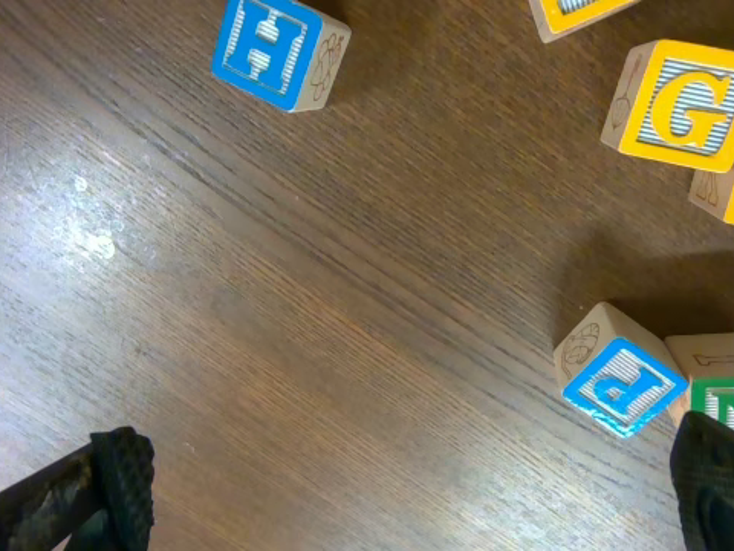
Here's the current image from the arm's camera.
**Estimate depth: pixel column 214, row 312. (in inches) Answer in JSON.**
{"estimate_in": 9.2}

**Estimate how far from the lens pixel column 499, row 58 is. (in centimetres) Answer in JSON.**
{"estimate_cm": 16.7}

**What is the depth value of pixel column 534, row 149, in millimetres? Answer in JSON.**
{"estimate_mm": 174}

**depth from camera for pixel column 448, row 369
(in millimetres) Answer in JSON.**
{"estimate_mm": 212}

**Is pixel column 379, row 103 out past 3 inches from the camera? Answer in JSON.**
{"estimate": true}

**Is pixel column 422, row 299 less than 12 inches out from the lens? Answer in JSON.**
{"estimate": true}

